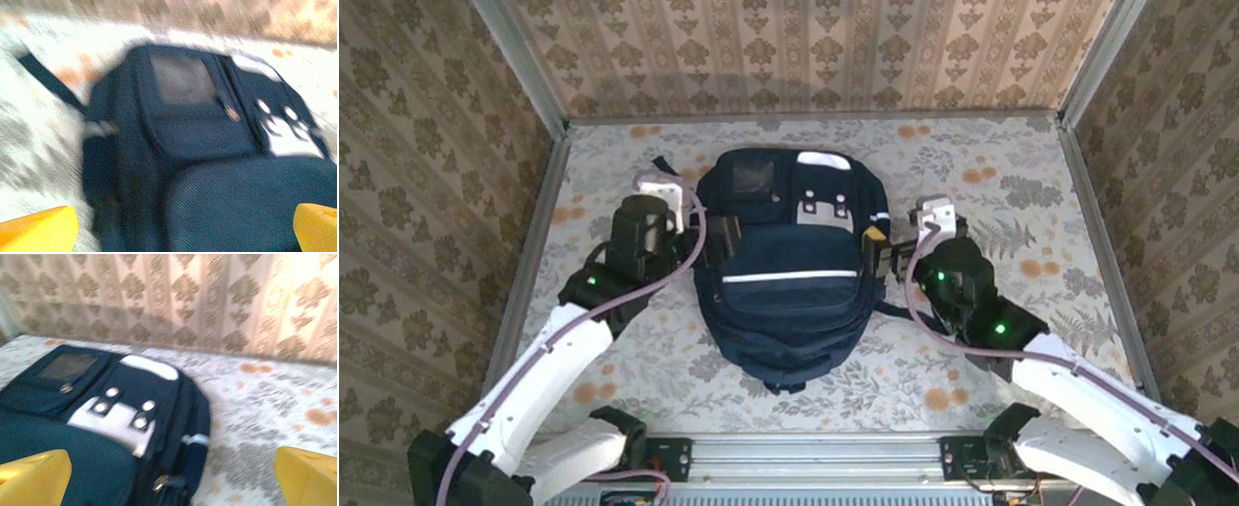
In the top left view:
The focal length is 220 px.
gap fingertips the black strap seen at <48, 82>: 36 cm
